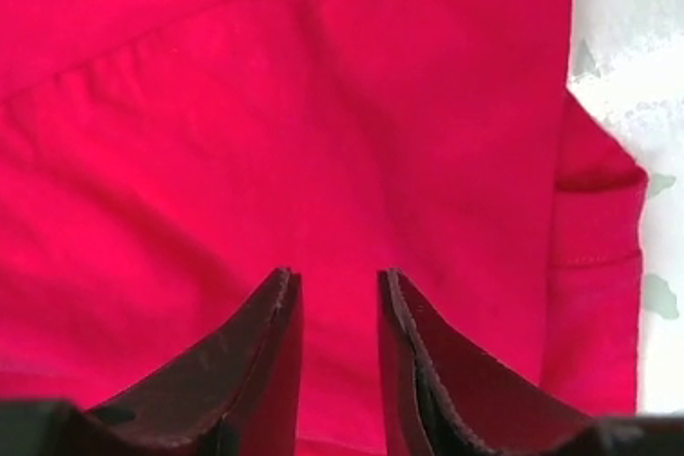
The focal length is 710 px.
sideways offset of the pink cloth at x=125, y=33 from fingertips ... left 5.7 cm
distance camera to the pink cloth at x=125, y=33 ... 18.9 cm
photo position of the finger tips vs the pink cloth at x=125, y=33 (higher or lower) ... lower
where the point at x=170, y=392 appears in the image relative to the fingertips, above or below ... below
